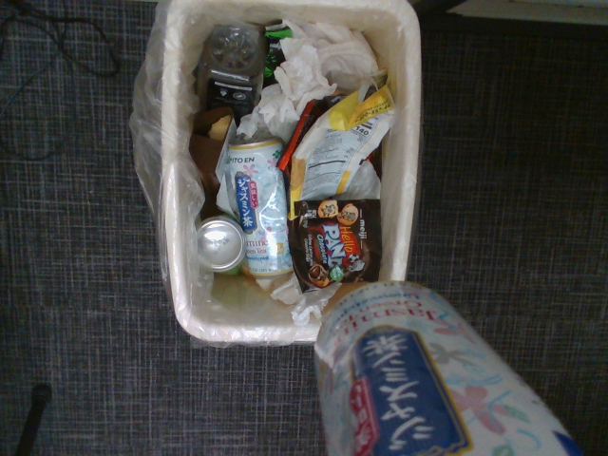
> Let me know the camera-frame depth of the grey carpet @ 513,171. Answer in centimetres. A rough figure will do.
I'd say 102 centimetres.
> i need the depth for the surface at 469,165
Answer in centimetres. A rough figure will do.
Roughly 101 centimetres.
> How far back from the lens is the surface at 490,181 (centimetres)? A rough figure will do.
The surface at 490,181 sits about 102 centimetres away.
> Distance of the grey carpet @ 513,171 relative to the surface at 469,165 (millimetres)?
Somewhere around 79 millimetres.
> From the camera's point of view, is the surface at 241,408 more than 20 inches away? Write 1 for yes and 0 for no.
1
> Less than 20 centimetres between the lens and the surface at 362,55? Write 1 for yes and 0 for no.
0
